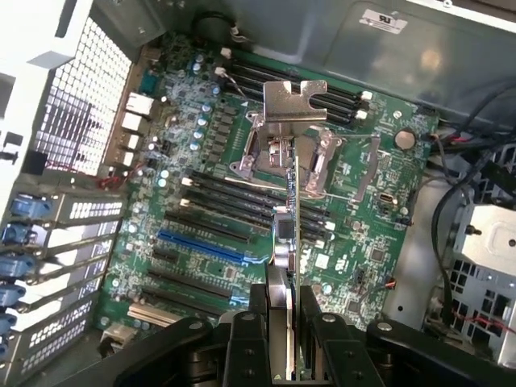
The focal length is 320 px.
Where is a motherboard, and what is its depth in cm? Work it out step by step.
Pixel: (194, 245)
Opposite edges: (129, 179), (400, 249)
Apparent span = √((400 − 129)² + (249 − 179)²) = 280 px
Actual span ≈ 28.9 cm
Distance from the camera = focal length × actual span / apparent span = 320 × 28.9 / 280 = 33.0 cm
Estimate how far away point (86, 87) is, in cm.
23.8
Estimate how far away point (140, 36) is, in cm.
26.8
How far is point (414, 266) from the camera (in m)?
0.33
